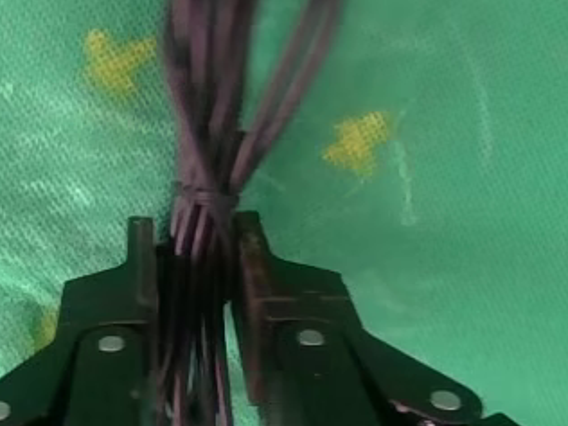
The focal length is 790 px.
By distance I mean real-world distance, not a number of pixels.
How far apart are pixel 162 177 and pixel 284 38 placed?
40 millimetres

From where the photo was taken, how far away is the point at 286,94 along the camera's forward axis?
6.78 inches

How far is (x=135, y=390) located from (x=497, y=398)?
135 mm

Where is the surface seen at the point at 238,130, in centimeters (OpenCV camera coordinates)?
(-0.9, -1.6, 15.4)

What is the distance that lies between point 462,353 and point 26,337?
0.108m

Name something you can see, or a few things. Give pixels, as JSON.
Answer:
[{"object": "thin looped black cord", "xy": [239, 63]}]

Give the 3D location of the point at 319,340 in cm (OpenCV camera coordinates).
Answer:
(0.5, 1.8, 11.3)

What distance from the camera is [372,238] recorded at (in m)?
0.190

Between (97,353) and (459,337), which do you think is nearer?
(97,353)

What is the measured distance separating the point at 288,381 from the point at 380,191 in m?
0.090

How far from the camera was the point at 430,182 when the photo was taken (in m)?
0.190

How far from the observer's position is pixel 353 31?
0.174 m

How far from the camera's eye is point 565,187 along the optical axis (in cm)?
19.9

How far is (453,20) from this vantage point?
7.08 inches

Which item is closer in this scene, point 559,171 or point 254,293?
point 254,293

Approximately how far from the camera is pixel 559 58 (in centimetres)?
18.9

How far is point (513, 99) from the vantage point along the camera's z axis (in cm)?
18.9

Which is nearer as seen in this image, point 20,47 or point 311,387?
point 311,387
